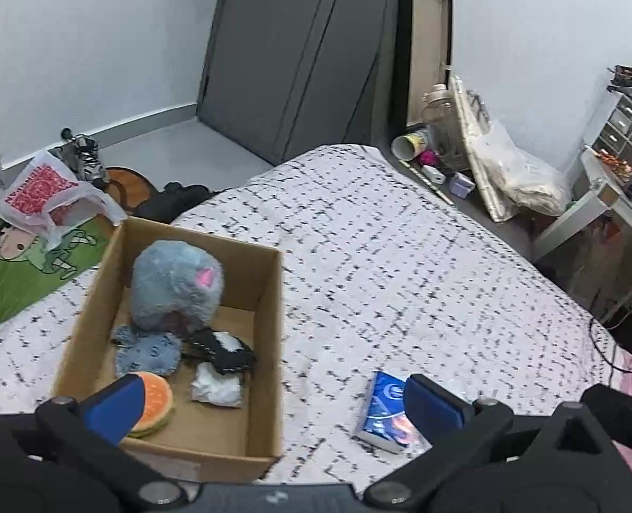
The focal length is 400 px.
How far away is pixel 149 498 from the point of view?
5.2 cm

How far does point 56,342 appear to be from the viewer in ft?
0.99

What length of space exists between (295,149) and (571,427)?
1.47 meters

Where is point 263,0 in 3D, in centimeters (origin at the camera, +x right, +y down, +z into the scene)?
(-16.8, -95.1, 122.7)

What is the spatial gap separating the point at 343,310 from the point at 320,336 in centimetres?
4.8

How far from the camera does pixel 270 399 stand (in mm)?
269

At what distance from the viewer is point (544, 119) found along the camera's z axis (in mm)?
933

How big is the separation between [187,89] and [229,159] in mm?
391

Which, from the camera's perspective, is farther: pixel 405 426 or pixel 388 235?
pixel 388 235

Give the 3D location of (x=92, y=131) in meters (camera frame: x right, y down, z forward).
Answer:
(-0.795, -0.471, 1.214)

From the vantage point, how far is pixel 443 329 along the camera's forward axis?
1.578ft

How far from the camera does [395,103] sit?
83.6 centimetres

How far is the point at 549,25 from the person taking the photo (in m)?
0.80

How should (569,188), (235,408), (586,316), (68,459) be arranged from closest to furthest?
(68,459) → (235,408) → (586,316) → (569,188)

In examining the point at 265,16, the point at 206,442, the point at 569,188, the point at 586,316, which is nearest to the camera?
the point at 206,442

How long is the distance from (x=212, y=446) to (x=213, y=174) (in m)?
1.22

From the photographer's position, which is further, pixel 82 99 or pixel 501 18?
pixel 82 99

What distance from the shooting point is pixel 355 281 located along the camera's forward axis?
49.2 cm

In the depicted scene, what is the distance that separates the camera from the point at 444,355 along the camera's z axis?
44.9 centimetres

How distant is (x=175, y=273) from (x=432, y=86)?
0.91 meters

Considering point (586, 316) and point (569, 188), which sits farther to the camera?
point (569, 188)

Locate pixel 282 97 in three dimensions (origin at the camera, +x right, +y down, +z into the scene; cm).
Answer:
(-11.5, -59.8, 139.3)

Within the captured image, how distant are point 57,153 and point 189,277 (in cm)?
110.9
